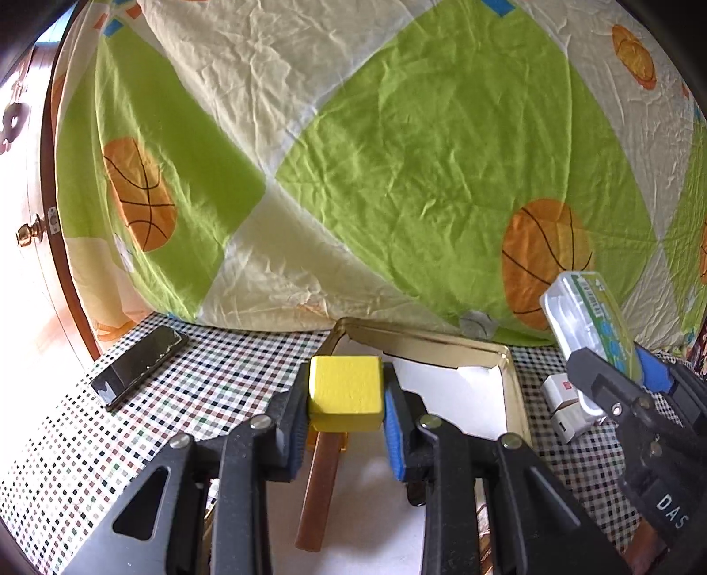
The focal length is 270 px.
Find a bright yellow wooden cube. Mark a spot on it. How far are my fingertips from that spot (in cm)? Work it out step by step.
Where the fingertips would meet: pixel (345, 372), depth ≈ 13.1 cm
Bright yellow wooden cube: pixel (344, 384), depth ≈ 9.8 cm
Ahead = object depth - fingertip depth = 9.8 - 13.1 = -3.3 cm
Right of the fingertips ≈ 0.0 cm
Down from the fingertips ≈ -0.4 cm
Total distance = √(ahead² + right² + down²) = √((-3.3)² + 0.0² + (-0.4)²) = 3.3 cm
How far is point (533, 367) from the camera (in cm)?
28.4
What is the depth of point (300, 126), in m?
0.207
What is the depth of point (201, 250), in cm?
29.7
